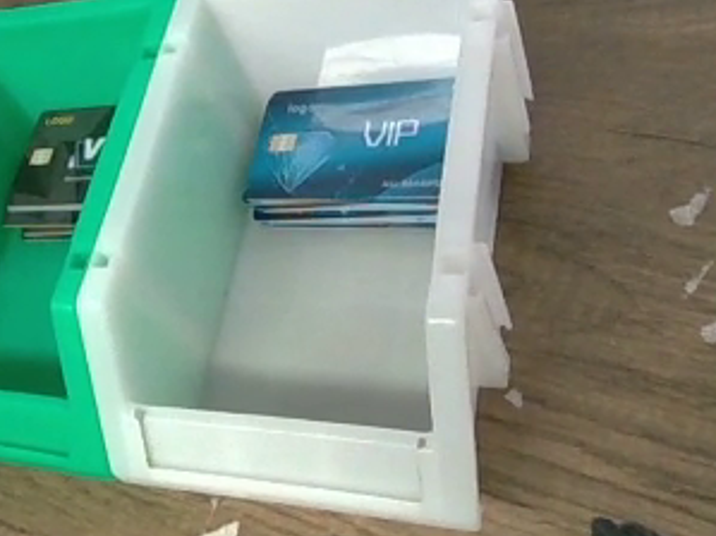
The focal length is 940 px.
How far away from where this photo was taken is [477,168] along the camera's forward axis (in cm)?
27.1

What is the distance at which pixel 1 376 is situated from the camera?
379mm

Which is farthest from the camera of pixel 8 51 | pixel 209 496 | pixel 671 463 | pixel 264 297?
pixel 8 51

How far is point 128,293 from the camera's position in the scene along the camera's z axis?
29.7 centimetres

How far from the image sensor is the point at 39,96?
1.351 ft

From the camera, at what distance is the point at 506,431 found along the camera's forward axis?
314 millimetres

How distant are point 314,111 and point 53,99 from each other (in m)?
0.128

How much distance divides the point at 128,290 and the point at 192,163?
6.2cm

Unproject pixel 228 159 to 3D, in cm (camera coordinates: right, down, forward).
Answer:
(-5.1, -4.3, 36.4)

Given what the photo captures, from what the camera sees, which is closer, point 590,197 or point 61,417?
point 61,417

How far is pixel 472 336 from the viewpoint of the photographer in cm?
26.1

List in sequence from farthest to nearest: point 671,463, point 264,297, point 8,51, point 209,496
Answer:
point 8,51, point 264,297, point 209,496, point 671,463

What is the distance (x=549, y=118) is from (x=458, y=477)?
160mm

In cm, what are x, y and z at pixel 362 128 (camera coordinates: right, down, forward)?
(0.1, -5.4, 36.4)

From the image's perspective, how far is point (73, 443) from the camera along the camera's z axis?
1.010ft

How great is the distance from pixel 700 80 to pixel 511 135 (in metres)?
0.076

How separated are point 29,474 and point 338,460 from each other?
14.6 centimetres

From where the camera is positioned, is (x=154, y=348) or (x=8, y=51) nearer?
(x=154, y=348)

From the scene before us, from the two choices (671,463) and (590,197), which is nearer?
(671,463)

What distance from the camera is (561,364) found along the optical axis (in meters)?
0.320

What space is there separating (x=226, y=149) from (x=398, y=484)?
0.500 feet

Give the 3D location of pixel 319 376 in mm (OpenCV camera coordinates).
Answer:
(-15, 39, 339)

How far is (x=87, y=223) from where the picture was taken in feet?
0.990
